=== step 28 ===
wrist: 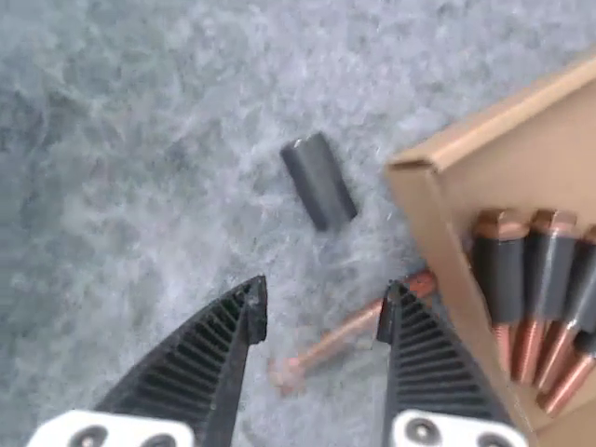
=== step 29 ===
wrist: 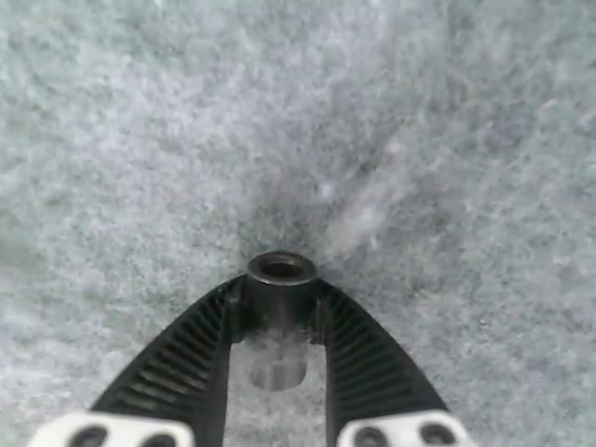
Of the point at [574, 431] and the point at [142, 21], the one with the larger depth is the point at [574, 431].
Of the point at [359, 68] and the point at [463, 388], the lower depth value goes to the point at [359, 68].
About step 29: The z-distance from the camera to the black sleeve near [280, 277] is one hundred five millimetres.
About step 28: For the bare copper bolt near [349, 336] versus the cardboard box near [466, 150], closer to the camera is the cardboard box.
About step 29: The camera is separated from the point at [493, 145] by one hundred four millimetres.
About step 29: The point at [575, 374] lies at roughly one hundred thirty-one millimetres from the camera.
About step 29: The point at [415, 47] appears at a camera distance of ninety-seven millimetres.
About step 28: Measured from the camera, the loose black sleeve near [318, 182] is one hundred fifty-five millimetres away.
